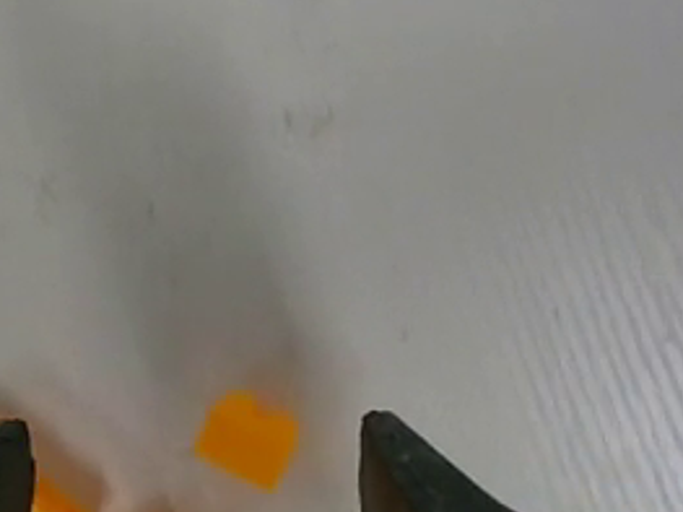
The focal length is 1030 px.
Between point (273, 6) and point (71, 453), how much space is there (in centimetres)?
9.1

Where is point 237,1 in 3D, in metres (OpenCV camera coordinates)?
(-0.019, -0.046, 0.188)

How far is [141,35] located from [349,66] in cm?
3.9

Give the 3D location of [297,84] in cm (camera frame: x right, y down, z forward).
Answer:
(-0.8, -3.1, 18.8)

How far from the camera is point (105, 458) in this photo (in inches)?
7.41

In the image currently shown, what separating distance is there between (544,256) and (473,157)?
2.1cm

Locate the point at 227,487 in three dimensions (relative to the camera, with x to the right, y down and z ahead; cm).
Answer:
(-2.1, 4.3, 18.8)

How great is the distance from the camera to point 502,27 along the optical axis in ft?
0.613

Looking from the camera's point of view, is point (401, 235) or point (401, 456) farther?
point (401, 235)

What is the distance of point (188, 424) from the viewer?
7.40 inches

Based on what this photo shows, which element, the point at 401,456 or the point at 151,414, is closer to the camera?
the point at 401,456

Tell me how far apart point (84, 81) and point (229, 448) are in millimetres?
73

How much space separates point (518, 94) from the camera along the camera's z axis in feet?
0.612

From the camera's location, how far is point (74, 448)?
0.188 meters

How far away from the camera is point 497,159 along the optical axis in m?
0.187

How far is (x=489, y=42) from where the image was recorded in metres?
0.187

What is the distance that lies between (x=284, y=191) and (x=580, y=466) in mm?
72

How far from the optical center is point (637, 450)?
18.6 cm

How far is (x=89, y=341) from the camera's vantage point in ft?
0.618

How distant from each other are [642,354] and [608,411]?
0.012 metres

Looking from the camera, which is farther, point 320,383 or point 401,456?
point 320,383
